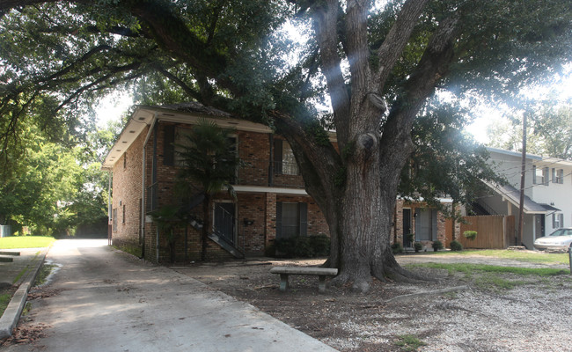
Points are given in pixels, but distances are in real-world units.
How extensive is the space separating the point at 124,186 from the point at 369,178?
623 inches

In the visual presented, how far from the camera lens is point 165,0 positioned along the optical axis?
908 centimetres

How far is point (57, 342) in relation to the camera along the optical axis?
16.6 ft

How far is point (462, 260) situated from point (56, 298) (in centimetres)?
1411

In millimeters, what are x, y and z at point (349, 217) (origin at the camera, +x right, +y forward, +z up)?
(1375, 9109, -901)

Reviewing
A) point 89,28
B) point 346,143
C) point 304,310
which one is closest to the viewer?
point 304,310

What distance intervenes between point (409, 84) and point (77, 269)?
10.8 meters

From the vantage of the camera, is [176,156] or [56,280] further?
[176,156]

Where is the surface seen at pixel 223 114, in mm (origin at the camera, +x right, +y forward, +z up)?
(-2305, 15484, 2240)

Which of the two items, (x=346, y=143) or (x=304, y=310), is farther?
(x=346, y=143)

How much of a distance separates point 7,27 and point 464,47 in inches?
501

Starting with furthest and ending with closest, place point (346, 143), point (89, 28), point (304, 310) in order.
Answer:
point (89, 28) → point (346, 143) → point (304, 310)

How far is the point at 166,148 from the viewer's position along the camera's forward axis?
1548 cm

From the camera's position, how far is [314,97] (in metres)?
13.1

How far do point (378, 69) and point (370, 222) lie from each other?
3.45 metres

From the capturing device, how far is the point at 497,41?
10.3 m

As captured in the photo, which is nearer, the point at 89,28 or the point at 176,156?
the point at 89,28

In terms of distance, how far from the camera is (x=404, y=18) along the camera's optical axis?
9555 mm

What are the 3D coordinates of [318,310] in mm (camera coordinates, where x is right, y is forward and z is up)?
(510, 6711, -2131)

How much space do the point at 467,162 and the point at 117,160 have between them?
19.1 meters

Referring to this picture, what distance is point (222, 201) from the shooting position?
1673 cm

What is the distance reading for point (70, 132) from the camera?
16281mm

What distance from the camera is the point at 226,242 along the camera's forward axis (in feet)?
50.8
